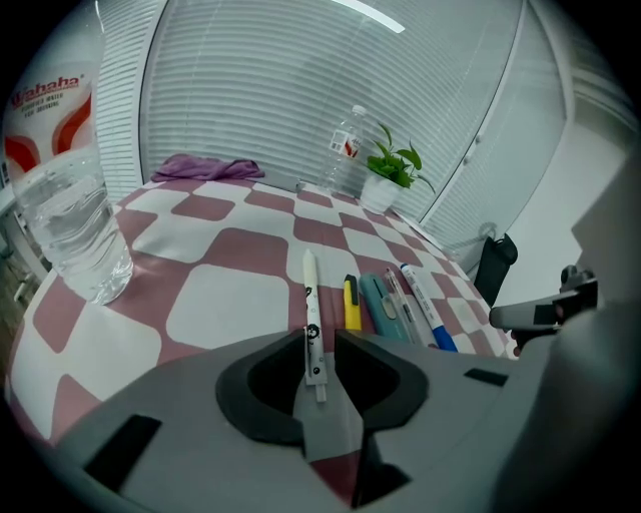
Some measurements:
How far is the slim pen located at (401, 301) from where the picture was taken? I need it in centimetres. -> The slim pen located at (401, 301) lies at roughly 16.8 cm from the camera.
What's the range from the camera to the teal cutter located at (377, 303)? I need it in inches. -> Along the camera's viewing axis, the teal cutter located at (377, 303) is 5.6 in out.
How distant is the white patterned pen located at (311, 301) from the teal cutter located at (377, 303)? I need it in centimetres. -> The distance from the teal cutter located at (377, 303) to the white patterned pen located at (311, 301) is 6.6 cm.
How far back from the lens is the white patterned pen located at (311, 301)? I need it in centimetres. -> The white patterned pen located at (311, 301) is at a depth of 12.7 cm.
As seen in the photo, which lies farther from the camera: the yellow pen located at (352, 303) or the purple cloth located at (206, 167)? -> Of the yellow pen located at (352, 303) and the purple cloth located at (206, 167), the more distant from the viewpoint is the purple cloth.
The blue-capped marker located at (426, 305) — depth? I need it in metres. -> The estimated depth of the blue-capped marker located at (426, 305) from the camera is 0.168 m.
